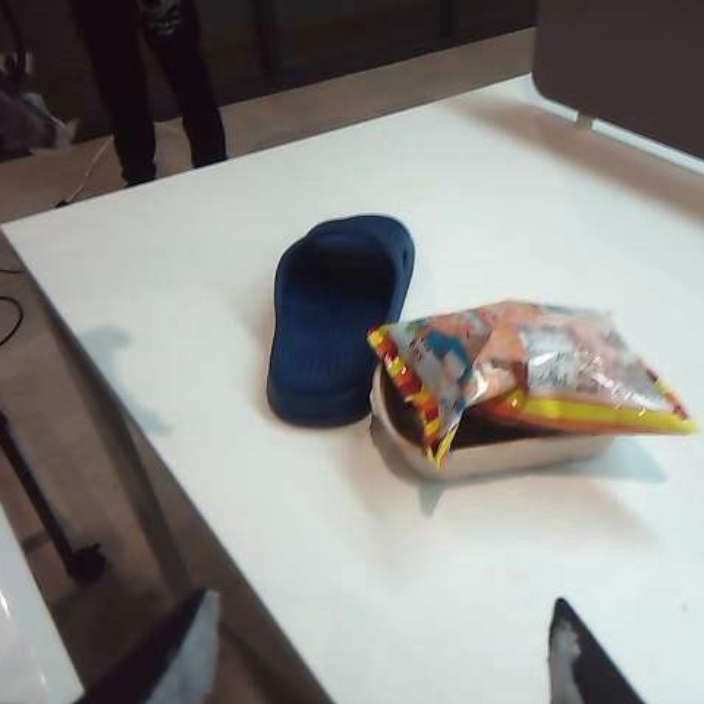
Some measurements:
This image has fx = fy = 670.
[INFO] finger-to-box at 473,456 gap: 33 cm
